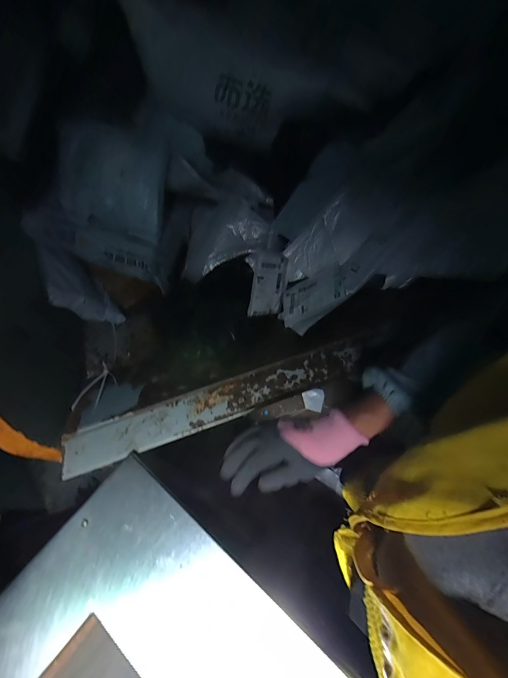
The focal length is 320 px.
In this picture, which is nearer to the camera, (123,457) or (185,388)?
(123,457)

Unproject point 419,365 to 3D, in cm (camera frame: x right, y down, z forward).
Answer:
(18.3, 2.9, 35.5)

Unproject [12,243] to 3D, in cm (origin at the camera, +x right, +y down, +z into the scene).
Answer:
(-51.4, -20.4, 68.5)

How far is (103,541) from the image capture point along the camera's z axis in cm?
43.6

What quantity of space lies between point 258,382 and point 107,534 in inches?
11.88

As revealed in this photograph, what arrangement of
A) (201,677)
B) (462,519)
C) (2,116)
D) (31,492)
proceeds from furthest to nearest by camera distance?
(31,492), (2,116), (201,677), (462,519)

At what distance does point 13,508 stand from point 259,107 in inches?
72.85

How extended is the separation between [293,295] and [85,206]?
0.43m

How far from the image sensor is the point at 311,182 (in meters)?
0.59

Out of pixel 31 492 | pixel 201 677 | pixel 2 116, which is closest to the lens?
pixel 201 677

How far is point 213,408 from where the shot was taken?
0.53 metres

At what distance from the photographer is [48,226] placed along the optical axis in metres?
0.65

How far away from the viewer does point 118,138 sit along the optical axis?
54.2 centimetres

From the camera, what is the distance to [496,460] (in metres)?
0.20

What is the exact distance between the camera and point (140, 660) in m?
0.38

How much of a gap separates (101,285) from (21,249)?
0.18 m

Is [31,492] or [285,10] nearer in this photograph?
[285,10]

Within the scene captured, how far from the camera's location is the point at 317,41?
524mm

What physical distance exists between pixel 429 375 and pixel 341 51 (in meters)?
0.52

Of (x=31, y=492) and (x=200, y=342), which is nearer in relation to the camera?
(x=200, y=342)

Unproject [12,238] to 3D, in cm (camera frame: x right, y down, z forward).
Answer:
(-51.3, -21.4, 68.2)

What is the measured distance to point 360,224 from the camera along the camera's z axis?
613 mm

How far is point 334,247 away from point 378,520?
506 mm
